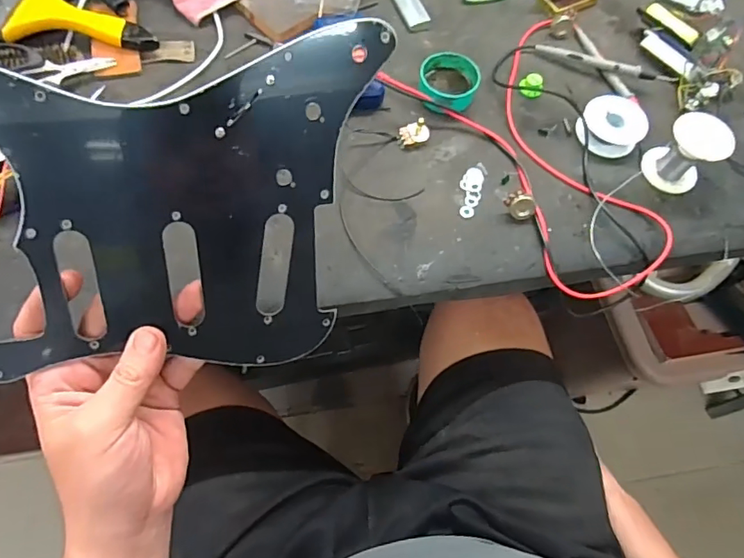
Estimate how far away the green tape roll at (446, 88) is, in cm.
52.5
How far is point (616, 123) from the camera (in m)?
0.500
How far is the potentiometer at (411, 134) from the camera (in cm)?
49.9
